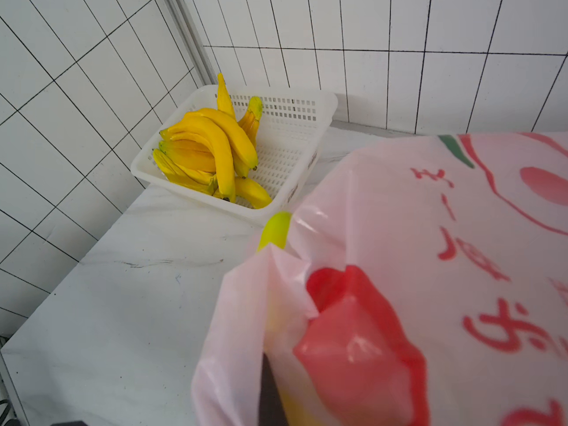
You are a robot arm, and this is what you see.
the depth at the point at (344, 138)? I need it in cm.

About 59.5 cm from the camera.

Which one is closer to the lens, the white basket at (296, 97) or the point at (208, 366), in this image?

Going with the point at (208, 366).

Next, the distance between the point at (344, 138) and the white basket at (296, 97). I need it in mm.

It's about 122 mm.

